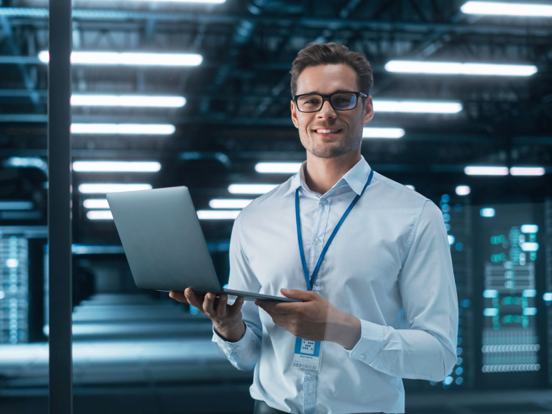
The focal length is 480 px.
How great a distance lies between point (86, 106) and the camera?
14.4ft

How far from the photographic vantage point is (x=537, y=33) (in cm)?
540

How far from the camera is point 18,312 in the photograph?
671 centimetres

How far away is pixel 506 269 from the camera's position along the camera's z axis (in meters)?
5.67

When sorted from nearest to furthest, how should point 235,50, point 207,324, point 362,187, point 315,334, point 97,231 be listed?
point 315,334, point 362,187, point 97,231, point 207,324, point 235,50

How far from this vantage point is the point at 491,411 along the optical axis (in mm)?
5904

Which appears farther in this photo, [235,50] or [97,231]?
[235,50]

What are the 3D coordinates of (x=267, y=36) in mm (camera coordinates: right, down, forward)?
(-88, -1819, 5126)

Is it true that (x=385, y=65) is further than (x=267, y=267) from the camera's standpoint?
Yes

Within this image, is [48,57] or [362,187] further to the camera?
[48,57]

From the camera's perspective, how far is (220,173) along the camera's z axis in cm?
381

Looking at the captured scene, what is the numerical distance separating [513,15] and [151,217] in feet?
18.9

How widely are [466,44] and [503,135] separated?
153 centimetres

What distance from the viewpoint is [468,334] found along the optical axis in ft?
18.3

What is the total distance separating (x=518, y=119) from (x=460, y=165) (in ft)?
4.51

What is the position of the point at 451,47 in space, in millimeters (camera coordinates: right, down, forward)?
(2192, -1988, 5979)

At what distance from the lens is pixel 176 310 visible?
15.7ft

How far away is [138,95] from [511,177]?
469 cm

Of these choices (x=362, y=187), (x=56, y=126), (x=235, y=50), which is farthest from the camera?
(x=235, y=50)

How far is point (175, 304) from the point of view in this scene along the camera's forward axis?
14.6 ft

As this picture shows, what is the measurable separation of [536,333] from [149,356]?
19.5ft

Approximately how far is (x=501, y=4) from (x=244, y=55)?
2.61 m

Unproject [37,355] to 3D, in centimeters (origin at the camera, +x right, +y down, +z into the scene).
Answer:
(-472, 293, 956)
